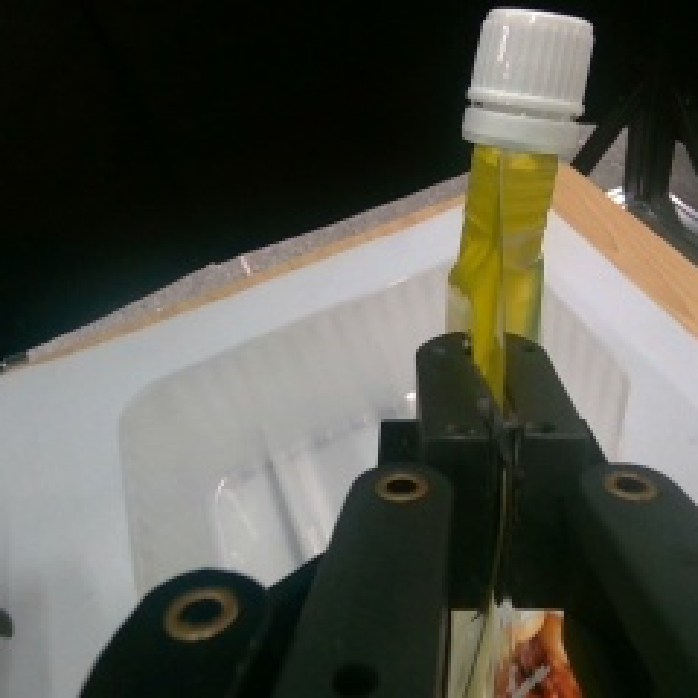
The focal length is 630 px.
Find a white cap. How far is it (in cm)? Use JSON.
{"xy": [536, 47], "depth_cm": 9.8}
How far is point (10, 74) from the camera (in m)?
0.992
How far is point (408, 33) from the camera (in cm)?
123.2
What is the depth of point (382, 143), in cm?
137.5
